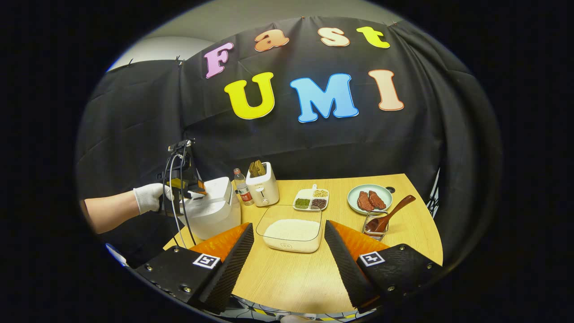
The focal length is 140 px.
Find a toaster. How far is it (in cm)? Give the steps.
Location: (264, 187)
Edge pixels: (249, 190), (275, 180)
Size in the image = sqrt((275 - 249)^2 + (190 - 180)^2) = 28 px
Physical size: about 12.9 cm
Distance = focal length * physical size / size in the image = 140 * 12.9 / 28 = 64.5 cm
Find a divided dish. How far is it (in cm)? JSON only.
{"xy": [310, 200], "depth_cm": 64.0}
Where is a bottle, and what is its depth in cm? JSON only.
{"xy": [242, 191], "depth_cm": 66.7}
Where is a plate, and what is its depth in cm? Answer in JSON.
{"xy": [353, 198], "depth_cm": 58.9}
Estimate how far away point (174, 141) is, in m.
0.946
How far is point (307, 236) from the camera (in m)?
0.450
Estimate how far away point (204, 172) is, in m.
1.043
